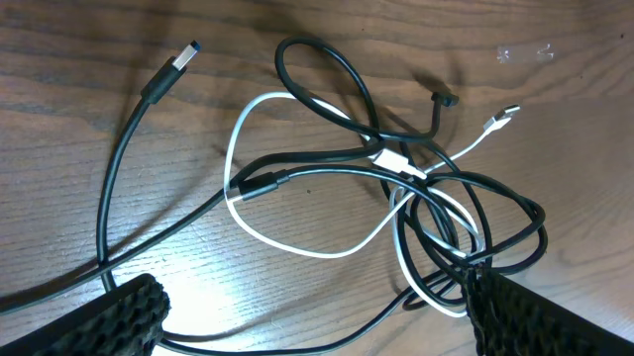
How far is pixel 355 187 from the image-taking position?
240mm

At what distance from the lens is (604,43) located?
0.354 m

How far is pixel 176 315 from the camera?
7.80 inches

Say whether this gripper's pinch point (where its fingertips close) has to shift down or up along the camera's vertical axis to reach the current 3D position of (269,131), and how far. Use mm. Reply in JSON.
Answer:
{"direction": "up", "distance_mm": 64}

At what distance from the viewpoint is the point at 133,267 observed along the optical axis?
0.598 feet

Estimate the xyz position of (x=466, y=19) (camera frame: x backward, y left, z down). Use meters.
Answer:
(-0.258, -0.119, -0.129)

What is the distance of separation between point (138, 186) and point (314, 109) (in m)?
0.109

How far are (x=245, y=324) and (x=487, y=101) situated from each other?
0.273m

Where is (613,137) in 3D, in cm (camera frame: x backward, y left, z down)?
(-40.2, -37.1, -5.1)

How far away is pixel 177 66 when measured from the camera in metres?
0.140

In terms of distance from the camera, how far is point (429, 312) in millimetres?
306

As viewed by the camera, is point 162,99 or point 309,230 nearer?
point 162,99

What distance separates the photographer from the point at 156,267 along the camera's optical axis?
188mm

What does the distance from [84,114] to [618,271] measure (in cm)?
68.2

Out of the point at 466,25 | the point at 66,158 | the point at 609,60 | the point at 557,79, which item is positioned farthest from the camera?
the point at 609,60

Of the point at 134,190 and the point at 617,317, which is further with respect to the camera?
the point at 617,317

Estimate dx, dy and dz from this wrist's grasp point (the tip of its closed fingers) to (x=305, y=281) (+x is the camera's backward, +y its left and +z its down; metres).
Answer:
(-0.141, 0.009, 0.042)

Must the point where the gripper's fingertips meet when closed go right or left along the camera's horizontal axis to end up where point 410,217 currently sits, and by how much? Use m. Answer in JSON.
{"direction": "right", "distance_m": 0.059}

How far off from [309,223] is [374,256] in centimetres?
6.9

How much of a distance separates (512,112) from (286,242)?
184mm

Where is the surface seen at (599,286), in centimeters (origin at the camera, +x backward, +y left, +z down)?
(-46.4, -40.9, 15.8)

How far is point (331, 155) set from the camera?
0.565 feet

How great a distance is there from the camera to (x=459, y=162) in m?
0.285

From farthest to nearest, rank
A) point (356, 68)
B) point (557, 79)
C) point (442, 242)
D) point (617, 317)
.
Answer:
1. point (617, 317)
2. point (557, 79)
3. point (356, 68)
4. point (442, 242)

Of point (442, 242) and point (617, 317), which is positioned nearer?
point (442, 242)

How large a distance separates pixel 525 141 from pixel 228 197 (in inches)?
12.03

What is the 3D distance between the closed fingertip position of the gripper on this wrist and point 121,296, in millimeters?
51
